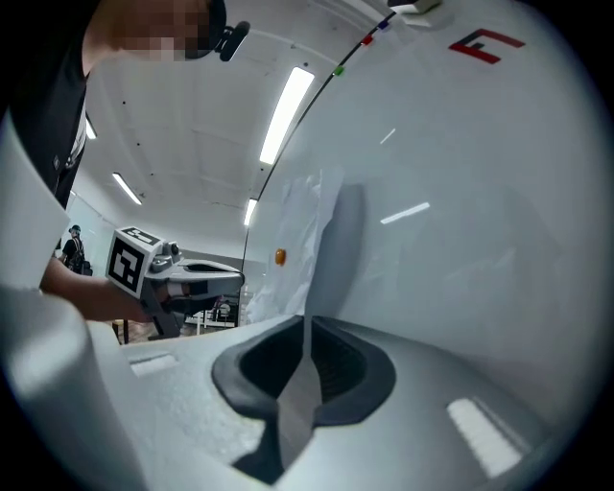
the paper at pixel (297, 248) to point (343, 192) straight line: 9.4 cm
depth to the paper at pixel (297, 248): 19.1 cm
point (294, 211) z-depth: 23.2 cm
point (343, 192) camera range: 13.5 cm
lens-to-point (259, 200) distance: 72.6 cm
lens-to-point (433, 196) distance: 6.4 cm
